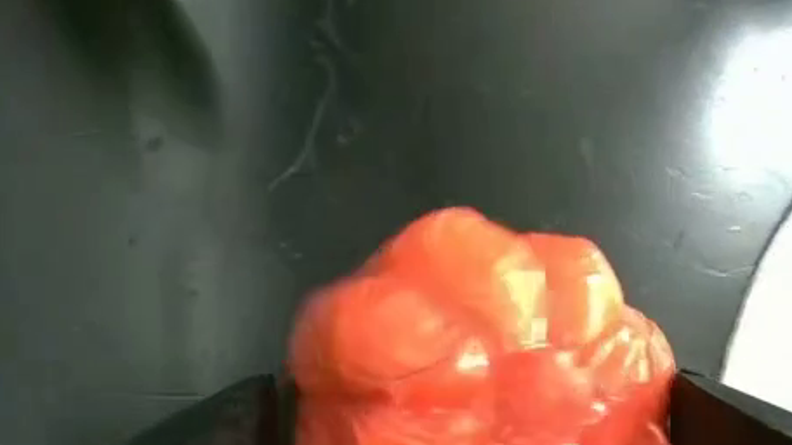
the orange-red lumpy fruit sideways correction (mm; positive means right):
-2
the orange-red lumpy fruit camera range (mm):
101
